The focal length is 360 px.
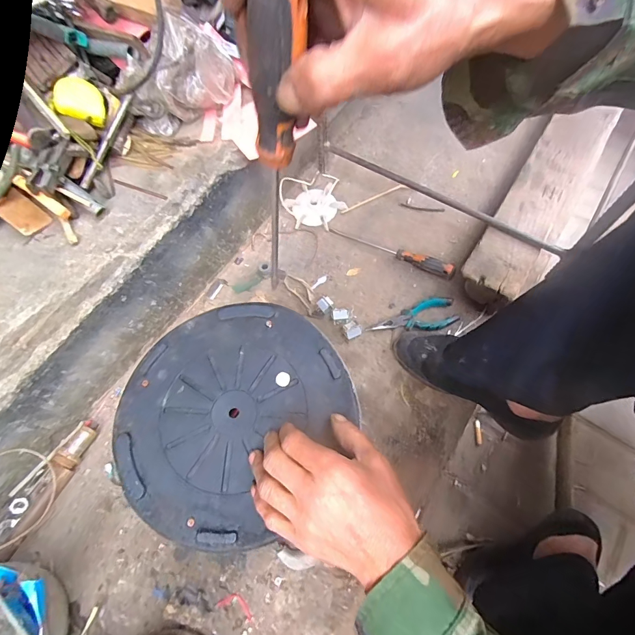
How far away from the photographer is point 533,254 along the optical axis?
631mm

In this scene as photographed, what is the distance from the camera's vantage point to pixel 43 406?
0.52 metres

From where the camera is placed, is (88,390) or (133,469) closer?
(133,469)

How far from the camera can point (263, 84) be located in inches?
7.96

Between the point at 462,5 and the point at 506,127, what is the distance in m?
0.14

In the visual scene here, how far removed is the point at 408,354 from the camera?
0.60m

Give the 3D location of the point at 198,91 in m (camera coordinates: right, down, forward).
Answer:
(-0.190, -0.359, 0.577)

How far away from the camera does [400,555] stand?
27.3 cm

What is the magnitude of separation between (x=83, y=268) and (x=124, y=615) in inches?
19.05

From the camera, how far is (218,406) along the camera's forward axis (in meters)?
0.39

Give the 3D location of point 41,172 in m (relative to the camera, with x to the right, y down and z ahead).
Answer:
(-0.385, -0.202, 0.507)

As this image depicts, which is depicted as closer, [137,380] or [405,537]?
[405,537]

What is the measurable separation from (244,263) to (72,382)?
0.35m

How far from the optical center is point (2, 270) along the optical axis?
52.2cm

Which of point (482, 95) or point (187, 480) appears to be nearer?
point (482, 95)

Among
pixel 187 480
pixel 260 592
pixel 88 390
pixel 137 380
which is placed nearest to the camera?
pixel 187 480

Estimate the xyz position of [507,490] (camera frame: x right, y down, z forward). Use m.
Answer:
(0.365, 0.334, 0.699)

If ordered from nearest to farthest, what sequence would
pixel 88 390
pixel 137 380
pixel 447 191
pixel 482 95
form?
pixel 482 95 < pixel 137 380 < pixel 88 390 < pixel 447 191

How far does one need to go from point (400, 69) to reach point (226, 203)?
50.4 cm

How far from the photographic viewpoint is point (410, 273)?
0.69 metres

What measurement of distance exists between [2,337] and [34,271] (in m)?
0.10

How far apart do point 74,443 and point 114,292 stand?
249 millimetres

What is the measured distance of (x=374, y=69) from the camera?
0.577ft
